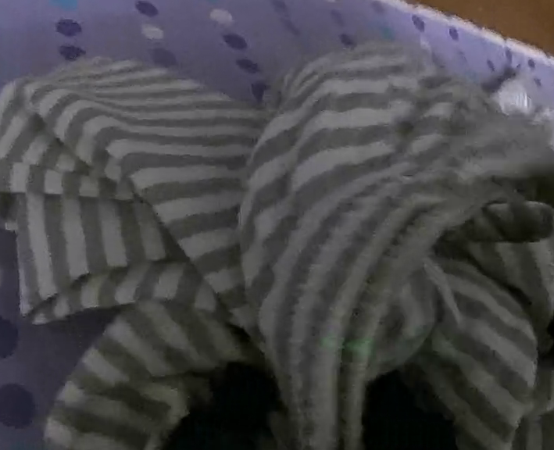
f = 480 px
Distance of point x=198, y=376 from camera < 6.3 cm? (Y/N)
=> N.
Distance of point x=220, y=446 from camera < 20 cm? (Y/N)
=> Y.
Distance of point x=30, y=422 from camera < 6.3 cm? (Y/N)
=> N.
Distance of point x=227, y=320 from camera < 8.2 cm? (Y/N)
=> N.
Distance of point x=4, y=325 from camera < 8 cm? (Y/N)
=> N.
